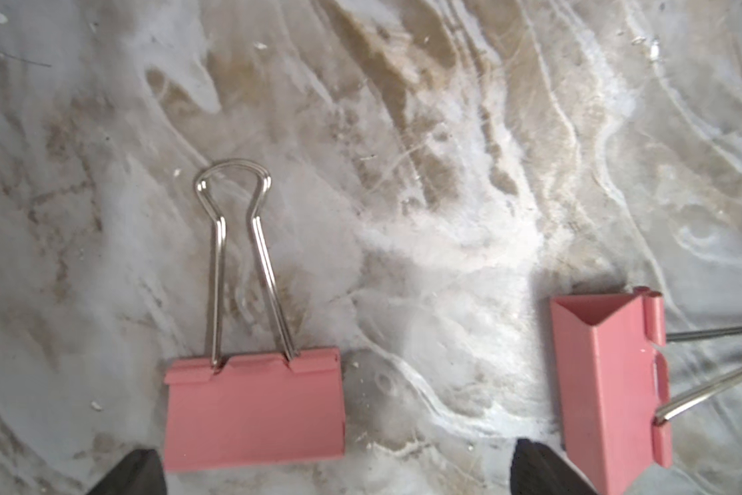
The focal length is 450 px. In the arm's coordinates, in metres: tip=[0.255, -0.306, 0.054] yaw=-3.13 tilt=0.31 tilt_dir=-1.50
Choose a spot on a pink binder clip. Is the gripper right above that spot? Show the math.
Pink binder clip: pixel (255, 408)
Going straight down, the gripper lands at: (341, 382)
Offset right in the picture ≈ -0.024 m
Offset up in the picture ≈ -0.005 m
Picture right, in the arm's axes = (cos(yaw), sin(yaw)) = (cos(-3.13), sin(-3.13)) = (-1.000, -0.012)
Picture up, in the arm's axes = (-sin(yaw), cos(yaw)) = (0.012, -1.000)
Move = offset right × picture right + offset up × picture up = -0.024 × (-1.000, -0.012) + (-0.005) × (0.012, -1.000) = (0.024, 0.005) m
New position = tip + move = (0.255, -0.306) + (0.024, 0.005) = (0.279, -0.301) m
Length of the move = √(0.024² + 0.005²) = 0.025 m
Lined up (within 0.02 m)? 0.025 ≥ 0.02, so no
